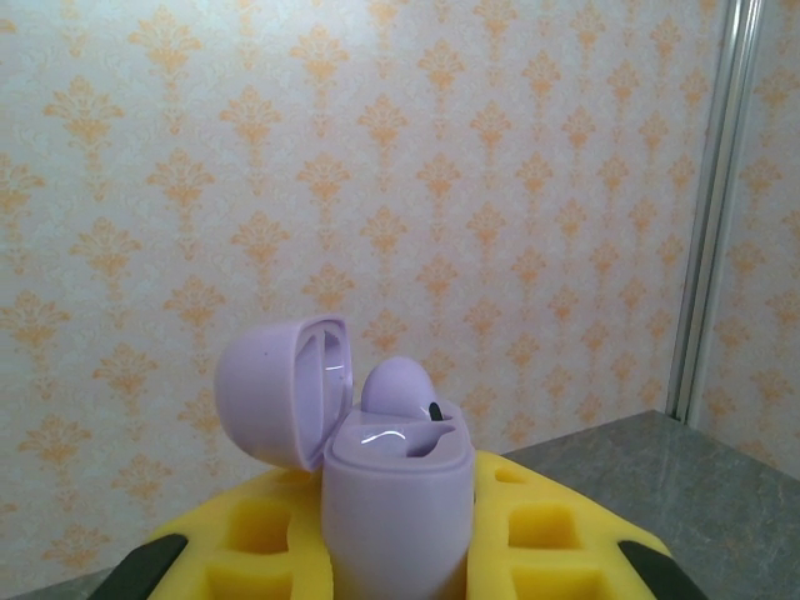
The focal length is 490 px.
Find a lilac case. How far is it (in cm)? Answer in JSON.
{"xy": [398, 495], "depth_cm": 5.8}
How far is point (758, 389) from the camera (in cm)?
76.1
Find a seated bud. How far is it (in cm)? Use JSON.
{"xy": [400, 381], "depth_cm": 8.5}
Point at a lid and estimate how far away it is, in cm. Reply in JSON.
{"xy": [281, 390], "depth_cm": 6.2}
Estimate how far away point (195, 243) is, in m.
0.495
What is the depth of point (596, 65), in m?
0.644
